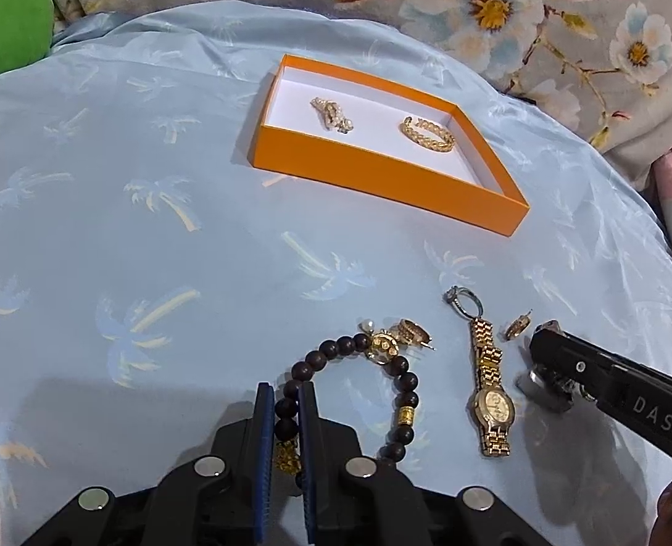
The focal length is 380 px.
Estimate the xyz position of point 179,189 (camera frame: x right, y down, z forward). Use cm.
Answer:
(-8.8, -4.9, 20.1)

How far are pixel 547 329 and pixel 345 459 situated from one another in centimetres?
15.1

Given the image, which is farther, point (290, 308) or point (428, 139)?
point (428, 139)

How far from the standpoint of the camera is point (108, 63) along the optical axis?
293mm

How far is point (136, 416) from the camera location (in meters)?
0.109

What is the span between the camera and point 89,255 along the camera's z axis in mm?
148

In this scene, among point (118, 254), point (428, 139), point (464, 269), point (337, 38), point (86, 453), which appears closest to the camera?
point (86, 453)

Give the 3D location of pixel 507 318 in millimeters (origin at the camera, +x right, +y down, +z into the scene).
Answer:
(104, 26, 212)

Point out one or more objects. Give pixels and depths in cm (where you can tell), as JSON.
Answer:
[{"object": "dark bead bracelet", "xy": [400, 372]}, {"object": "pearl brooch", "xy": [333, 115], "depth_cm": 32.5}, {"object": "orange tray", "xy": [383, 175], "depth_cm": 24.4}, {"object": "silver ring", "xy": [460, 298]}, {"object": "gold watch", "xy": [490, 394], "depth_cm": 15.8}, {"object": "gold braided bangle", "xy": [428, 133]}]

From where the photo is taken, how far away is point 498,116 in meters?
0.445

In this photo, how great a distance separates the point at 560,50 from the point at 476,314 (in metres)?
0.556

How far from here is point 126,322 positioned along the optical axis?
13.3 cm

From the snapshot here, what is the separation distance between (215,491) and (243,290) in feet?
0.351

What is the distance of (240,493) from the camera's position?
0.066 metres

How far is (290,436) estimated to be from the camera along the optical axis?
0.115 m

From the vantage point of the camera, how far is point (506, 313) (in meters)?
0.214

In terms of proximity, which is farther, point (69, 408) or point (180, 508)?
point (69, 408)

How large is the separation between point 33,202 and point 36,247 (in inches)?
1.61
